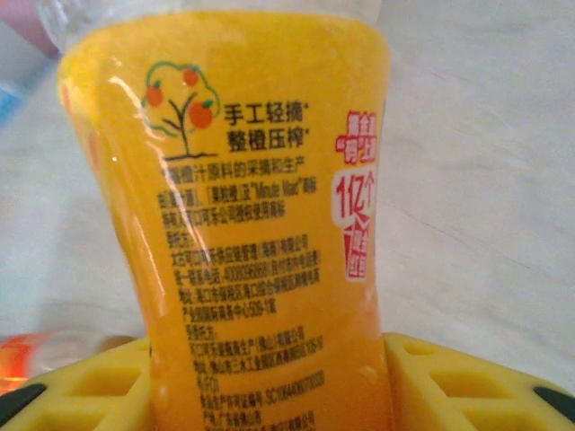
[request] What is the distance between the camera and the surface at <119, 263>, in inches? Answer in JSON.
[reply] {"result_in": 14.4}
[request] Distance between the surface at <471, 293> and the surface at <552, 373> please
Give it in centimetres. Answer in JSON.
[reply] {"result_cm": 6.3}
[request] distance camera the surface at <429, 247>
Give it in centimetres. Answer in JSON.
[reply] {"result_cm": 26.4}
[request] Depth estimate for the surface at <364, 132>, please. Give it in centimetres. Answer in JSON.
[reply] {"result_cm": 6.1}
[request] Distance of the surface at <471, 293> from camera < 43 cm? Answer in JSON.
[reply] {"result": true}
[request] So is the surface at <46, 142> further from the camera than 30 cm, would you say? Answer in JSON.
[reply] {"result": true}
